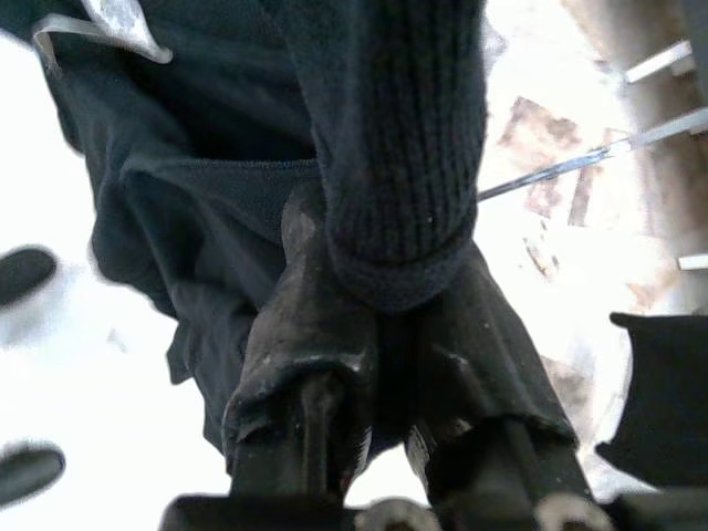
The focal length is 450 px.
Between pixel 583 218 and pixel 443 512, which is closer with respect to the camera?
pixel 443 512

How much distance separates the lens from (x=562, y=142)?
1.124 m

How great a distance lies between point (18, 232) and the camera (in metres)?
0.666

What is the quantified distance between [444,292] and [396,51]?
0.036 meters

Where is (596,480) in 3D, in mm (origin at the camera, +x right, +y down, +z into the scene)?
(563, 511, 1052)

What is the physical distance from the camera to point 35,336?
2.155 feet

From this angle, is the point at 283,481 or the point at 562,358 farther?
the point at 562,358

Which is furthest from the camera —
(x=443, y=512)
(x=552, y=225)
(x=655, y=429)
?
(x=552, y=225)

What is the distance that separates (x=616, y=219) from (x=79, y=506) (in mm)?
1301

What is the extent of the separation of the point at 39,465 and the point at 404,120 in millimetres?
773

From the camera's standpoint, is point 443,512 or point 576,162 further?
point 576,162

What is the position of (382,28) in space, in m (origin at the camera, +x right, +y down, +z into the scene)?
(0.004, -0.034, 0.064)

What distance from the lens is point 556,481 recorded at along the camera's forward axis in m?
0.068

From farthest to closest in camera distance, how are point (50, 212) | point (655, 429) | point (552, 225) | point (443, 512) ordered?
point (552, 225) > point (655, 429) > point (50, 212) > point (443, 512)

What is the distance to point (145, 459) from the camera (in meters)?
0.695

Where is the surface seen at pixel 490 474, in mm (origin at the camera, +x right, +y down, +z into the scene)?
(21, 34, 72)

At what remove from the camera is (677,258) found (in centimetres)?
126.0

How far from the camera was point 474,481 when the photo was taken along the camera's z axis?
7.4 centimetres

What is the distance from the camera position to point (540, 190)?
3.556 ft

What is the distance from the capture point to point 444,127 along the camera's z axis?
0.245ft

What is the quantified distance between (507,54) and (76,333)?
3.539 feet

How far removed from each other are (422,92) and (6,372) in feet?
2.579
